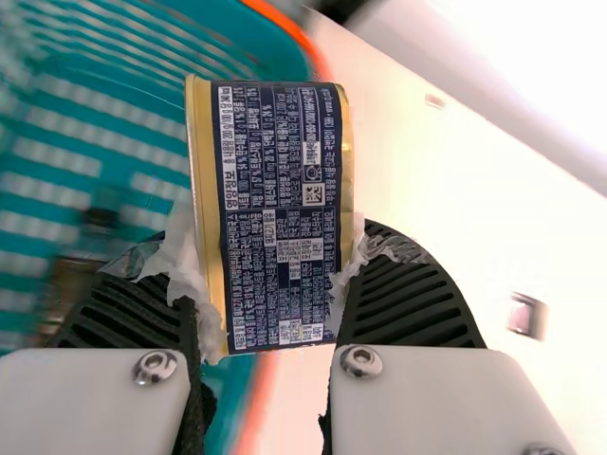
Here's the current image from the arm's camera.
What depth would a depth sensor at the camera report for the spot at (x=284, y=94), in millimeters?
Answer:
103 mm
How far from the spot at (x=319, y=217) is the spot at (x=273, y=146), in millimeters?
Answer:
24 mm
Please tell me the depth of the spot at (x=512, y=91) as seen from the camera. I need it in millimeters.
Answer:
466 mm
Guess how far the spot at (x=145, y=85) is from the lens. I need it in millimeters.
Answer:
366 mm
Under 69 mm from the camera, the spot at (x=319, y=217)?
Answer:
no
What's the distance to the spot at (x=101, y=23) from the camera position, in millimeters?
Answer:
300 mm
